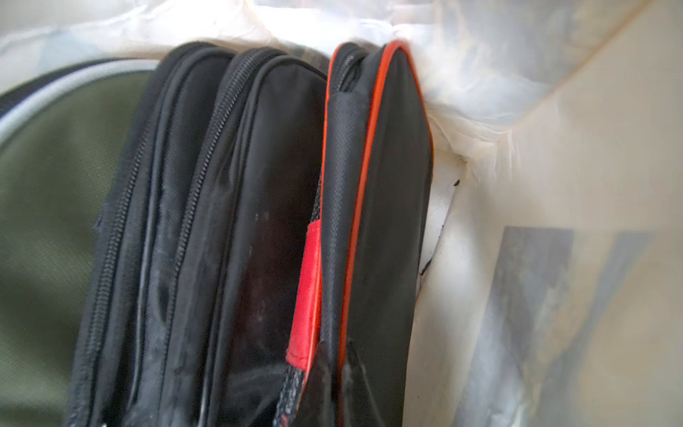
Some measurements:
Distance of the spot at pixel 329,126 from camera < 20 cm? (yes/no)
Yes
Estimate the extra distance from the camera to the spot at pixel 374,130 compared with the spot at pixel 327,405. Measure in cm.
With the spot at pixel 327,405 set to zero depth, the spot at pixel 374,130 sits at 2.7 cm.
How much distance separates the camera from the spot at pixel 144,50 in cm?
The range from the camera to the spot at pixel 144,50 is 10.4 cm.
